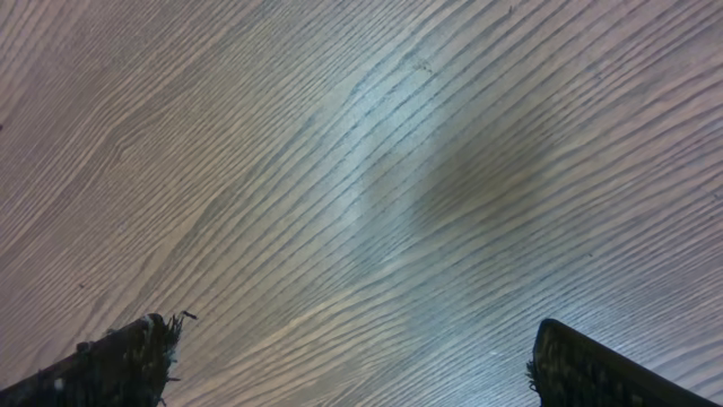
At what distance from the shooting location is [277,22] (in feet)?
0.875

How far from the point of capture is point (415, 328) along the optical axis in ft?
0.935

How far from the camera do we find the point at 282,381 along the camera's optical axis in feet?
1.043

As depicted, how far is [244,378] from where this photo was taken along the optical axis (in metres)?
0.326

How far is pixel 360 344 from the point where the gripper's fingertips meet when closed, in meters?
0.217

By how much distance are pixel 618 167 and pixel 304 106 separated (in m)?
0.219

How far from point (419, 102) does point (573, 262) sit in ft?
0.508

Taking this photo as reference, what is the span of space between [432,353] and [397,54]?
0.737 ft

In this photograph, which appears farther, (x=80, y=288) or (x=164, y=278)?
(x=80, y=288)

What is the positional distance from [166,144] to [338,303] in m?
0.193

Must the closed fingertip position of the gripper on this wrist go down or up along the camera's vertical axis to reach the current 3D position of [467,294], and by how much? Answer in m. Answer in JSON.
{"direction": "down", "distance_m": 0.034}

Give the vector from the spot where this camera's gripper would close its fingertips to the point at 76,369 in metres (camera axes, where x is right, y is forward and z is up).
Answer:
(-0.049, -0.031, 0.006)

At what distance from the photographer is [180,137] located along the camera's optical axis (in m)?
0.298

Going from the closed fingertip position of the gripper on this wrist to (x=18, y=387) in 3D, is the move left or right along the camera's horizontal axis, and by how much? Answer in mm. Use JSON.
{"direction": "left", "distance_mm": 54}

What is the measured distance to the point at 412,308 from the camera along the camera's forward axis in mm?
283

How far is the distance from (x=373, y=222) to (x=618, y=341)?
0.633ft

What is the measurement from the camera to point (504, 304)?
0.268 metres

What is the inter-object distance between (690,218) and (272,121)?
0.293 m

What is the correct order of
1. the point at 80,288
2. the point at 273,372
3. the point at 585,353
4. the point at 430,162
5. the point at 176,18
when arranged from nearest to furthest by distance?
the point at 585,353 → the point at 430,162 → the point at 176,18 → the point at 273,372 → the point at 80,288

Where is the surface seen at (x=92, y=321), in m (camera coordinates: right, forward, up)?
(-0.257, 0.350, -0.116)

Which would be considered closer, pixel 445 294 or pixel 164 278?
pixel 445 294

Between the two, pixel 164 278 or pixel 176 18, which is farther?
pixel 164 278

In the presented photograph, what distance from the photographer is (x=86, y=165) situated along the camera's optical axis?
322mm

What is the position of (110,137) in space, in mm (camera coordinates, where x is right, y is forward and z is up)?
(-213, 312, 55)

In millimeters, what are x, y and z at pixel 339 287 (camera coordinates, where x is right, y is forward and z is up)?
(-15, 292, -68)

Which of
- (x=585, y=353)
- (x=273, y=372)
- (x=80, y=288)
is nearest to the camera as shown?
(x=585, y=353)

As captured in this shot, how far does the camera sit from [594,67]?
0.231 meters
